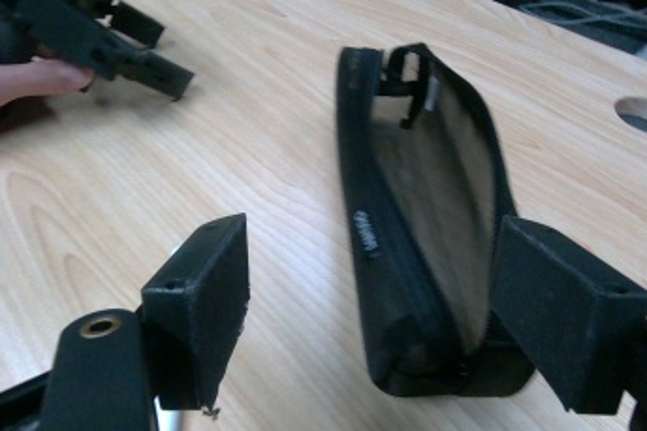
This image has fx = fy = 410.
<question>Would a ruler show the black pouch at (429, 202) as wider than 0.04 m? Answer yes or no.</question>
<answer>yes</answer>
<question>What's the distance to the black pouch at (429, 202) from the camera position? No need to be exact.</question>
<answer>That's 26 cm.</answer>
